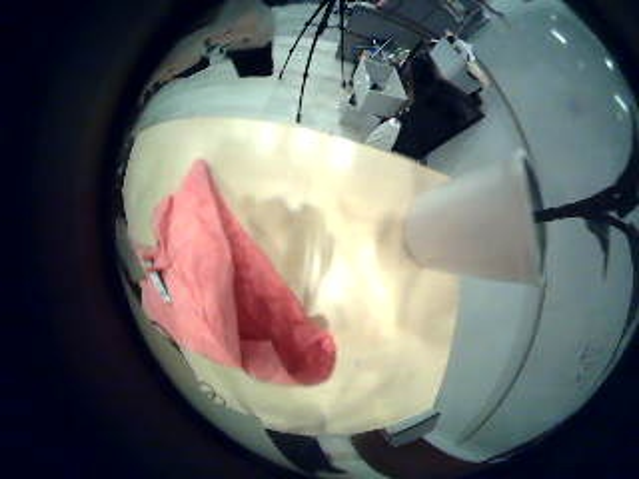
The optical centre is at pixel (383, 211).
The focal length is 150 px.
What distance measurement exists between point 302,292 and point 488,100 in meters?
1.28

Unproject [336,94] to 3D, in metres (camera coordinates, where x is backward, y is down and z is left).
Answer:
(-1.111, -1.058, 0.429)

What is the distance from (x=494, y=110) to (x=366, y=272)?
3.657 feet

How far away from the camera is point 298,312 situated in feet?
0.56

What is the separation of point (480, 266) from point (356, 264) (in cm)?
18.1

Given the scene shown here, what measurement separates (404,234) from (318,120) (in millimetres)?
1180

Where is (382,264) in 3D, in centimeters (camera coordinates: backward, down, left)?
(-25.4, 9.4, 0.2)

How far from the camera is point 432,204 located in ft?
0.74

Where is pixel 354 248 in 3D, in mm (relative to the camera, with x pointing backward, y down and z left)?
(-237, 61, 47)

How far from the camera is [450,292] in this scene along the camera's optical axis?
0.31 m

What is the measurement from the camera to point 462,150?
36.02 inches

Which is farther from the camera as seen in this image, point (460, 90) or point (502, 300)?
point (460, 90)

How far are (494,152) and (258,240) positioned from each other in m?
1.04

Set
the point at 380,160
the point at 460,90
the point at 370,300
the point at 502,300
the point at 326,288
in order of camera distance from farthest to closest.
1. the point at 460,90
2. the point at 502,300
3. the point at 380,160
4. the point at 370,300
5. the point at 326,288

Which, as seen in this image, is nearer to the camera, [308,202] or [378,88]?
[308,202]

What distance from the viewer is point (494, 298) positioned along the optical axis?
551 millimetres

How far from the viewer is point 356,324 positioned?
0.21m

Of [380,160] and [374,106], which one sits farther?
[374,106]

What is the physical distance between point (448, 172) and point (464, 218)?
95.6cm

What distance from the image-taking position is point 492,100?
68.2 cm

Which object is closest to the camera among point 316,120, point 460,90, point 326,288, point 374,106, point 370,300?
point 326,288

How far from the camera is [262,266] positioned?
15.9 cm

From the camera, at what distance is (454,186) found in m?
0.20
